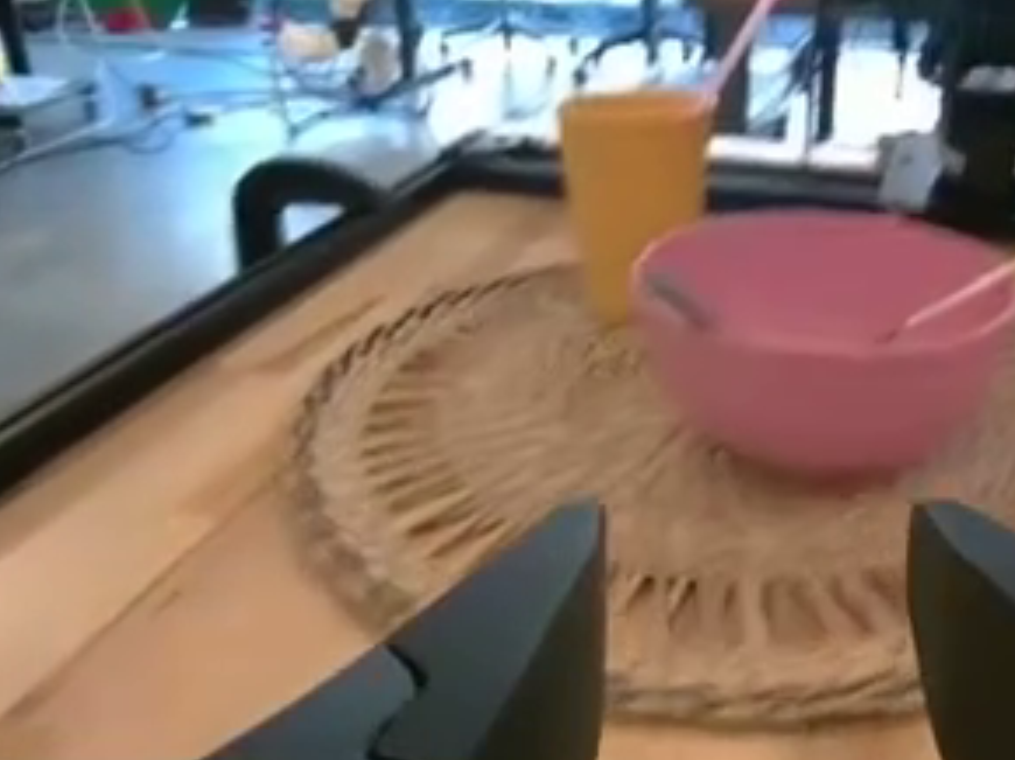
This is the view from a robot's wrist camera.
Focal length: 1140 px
Input: Would the bowl located at (820, 401) go between two walls 20 cm apart?
Output: yes
Input: Guess how far the bowl located at (820, 401) is from the lens. In cm, please.
Output: Roughly 39.5 cm from the viewpoint.
Input: How far back from the lens is the yellow cup located at (635, 134), in cm?
Output: I'd estimate 53.1 cm.
